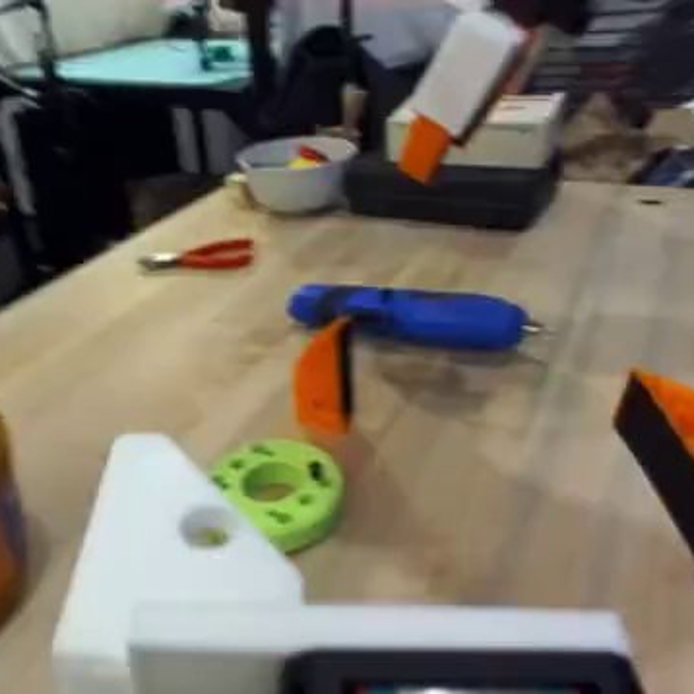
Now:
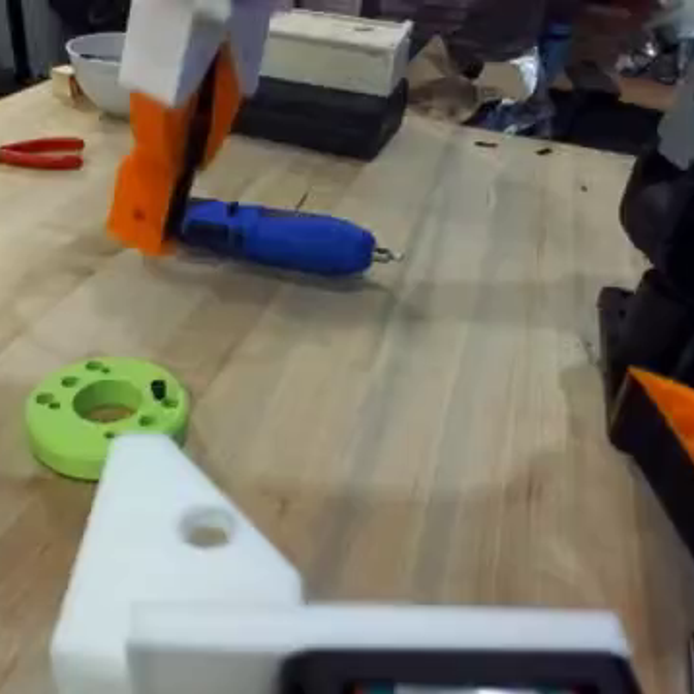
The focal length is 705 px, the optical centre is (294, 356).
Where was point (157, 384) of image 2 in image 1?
[315, 465]
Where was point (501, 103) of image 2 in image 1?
[675, 150]
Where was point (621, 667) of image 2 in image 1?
on the gripper
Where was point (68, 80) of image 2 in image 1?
[241, 187]
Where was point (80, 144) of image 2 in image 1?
[249, 244]
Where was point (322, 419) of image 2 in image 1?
[474, 497]
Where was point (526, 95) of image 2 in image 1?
out of view
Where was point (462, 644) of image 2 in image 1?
on the gripper
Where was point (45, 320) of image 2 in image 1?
[219, 407]
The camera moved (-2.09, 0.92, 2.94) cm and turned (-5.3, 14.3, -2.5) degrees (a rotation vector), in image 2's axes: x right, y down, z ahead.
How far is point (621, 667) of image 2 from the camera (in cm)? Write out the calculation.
In image 1: it moves with the camera, so can't triangulate
Depth by eye ≈ 10.7 cm
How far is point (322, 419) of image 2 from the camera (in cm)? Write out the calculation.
In image 1: (474, 497)
Lens distortion: small
With the camera's turn undone = (474, 497) rotated by (5.3, -14.3, 2.5) degrees = (288, 430)
Disparity in x = 288 − 322 = -34 px
Pixels from centre = 288 − 294 = -6 px
Depth = (focal length × move right − pixels from centre × move ahead) ÷ disparity = (705 × (-2.09) − (-6) × 2.94) ÷ (-34) = (-1473.45 − (-17.64)) ÷ (-34) = -1455.81 ÷ (-34) = 42.8 cm
